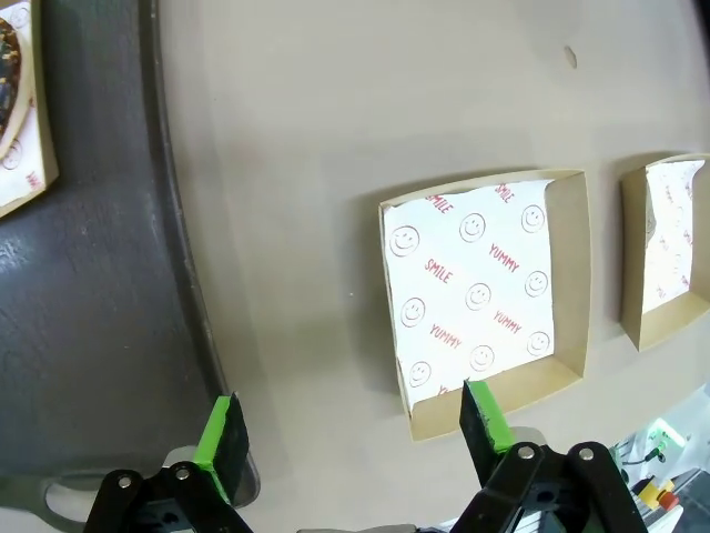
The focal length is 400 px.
Q1. Range to point column 48, row 184?
A1. 16.0cm

Q2. Range to point column 191, row 363?
A2. 21.3cm

Q3. Range to point column 495, row 297?
A3. 24.6cm

Q4. Range to point column 53, row 240?
A4. 18.1cm

